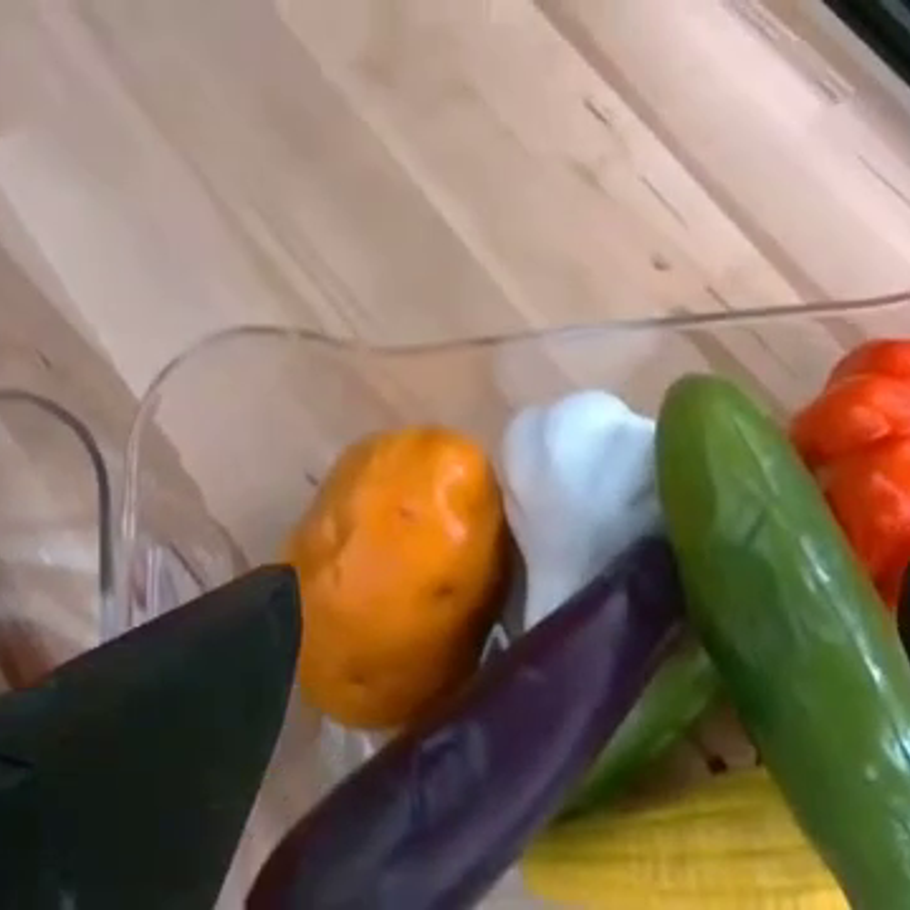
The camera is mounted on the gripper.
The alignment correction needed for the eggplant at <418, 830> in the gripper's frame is 4 centimeters left and 9 centimeters down.
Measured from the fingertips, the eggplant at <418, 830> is 11 centimeters away.
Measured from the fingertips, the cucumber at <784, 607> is 9 centimeters away.
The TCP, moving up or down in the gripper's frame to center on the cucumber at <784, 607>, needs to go 4 centimeters down.
